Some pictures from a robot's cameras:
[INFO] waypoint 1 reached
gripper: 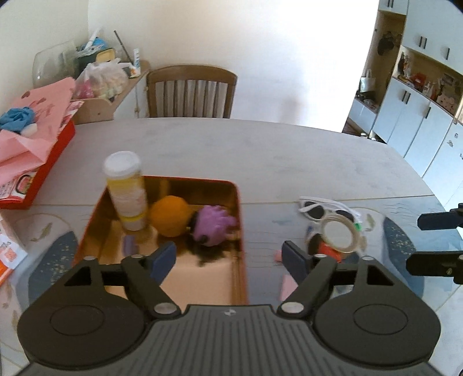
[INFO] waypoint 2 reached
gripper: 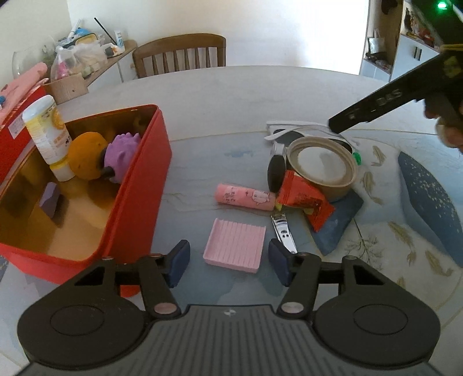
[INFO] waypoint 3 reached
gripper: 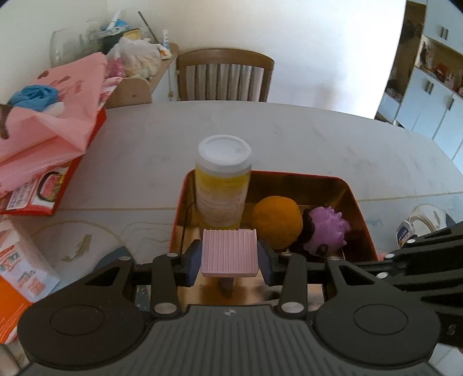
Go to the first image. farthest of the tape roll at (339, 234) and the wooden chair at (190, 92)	wooden chair
